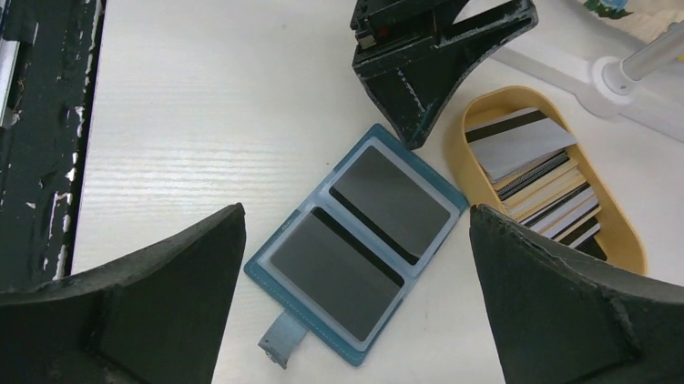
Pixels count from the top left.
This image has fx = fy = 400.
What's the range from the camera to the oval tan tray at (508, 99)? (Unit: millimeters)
341

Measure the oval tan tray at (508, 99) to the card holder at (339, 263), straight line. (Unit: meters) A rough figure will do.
0.20

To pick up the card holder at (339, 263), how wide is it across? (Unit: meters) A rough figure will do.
0.10

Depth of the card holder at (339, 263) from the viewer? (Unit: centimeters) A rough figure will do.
28

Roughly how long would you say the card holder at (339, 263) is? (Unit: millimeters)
183

